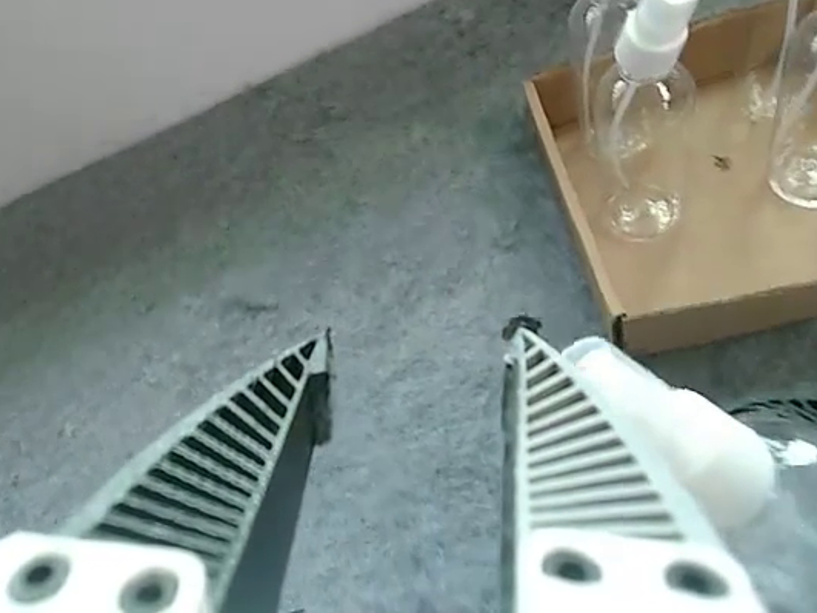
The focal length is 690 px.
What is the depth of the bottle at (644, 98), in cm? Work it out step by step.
True span ≈ 4.0 cm
Edges: (596, 92), (695, 105)
Apparent span = √((695 − 596)² + (105 − 92)²) = 100 px
Depth = focal length × true span / apparent span = 690 × 4.0 / 100 = 27.6 cm
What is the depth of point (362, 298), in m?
0.38
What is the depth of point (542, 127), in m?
0.35
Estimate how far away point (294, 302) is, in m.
0.40
